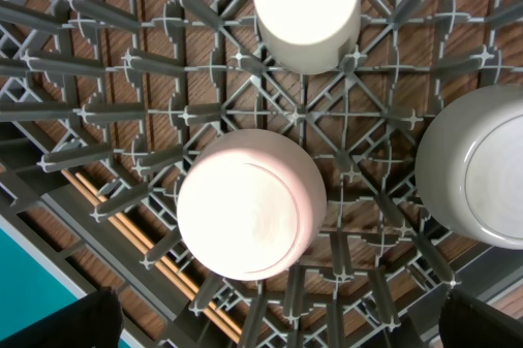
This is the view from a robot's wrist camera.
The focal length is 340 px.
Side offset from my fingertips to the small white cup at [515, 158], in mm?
145 mm right.
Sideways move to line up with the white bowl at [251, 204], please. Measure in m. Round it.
0.02 m left.
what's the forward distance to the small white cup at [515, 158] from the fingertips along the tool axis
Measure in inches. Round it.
5 in.
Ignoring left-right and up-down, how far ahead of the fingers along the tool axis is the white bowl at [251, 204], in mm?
132 mm.
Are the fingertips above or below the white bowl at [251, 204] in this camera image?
Below.
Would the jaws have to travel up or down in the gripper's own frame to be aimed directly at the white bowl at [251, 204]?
Down.
